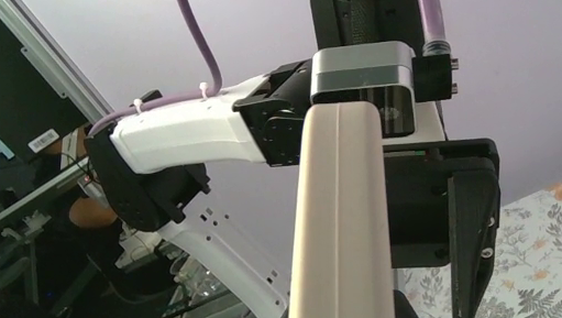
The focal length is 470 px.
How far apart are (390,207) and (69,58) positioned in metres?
0.75

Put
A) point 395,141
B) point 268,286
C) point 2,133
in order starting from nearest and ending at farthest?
point 395,141 < point 268,286 < point 2,133

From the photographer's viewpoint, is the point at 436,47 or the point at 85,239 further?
the point at 85,239

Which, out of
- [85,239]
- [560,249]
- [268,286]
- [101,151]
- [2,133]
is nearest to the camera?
[101,151]

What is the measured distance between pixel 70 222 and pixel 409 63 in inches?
63.64

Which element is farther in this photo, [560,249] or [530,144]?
[530,144]

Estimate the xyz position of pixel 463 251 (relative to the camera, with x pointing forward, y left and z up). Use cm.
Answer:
(19.7, -7.9, -4.0)

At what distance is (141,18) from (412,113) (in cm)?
67.1

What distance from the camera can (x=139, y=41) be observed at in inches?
31.24

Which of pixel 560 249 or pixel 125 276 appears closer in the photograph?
pixel 560 249

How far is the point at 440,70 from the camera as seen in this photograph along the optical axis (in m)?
0.19

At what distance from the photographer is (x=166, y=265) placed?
1575 millimetres

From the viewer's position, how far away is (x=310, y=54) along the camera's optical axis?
0.74 meters

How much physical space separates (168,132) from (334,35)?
0.20 meters

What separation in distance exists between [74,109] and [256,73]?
409 millimetres

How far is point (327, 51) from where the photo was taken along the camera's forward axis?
0.20m

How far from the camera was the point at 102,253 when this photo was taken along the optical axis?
5.465 ft

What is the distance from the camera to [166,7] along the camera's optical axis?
2.478 ft

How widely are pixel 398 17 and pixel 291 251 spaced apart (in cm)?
73.0

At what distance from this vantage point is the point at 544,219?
65.4cm

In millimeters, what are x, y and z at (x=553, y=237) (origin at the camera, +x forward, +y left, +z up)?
(619, -384, -111)

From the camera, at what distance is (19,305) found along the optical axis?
1527 mm

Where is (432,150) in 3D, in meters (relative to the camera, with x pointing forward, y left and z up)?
(0.228, -0.076, 0.004)
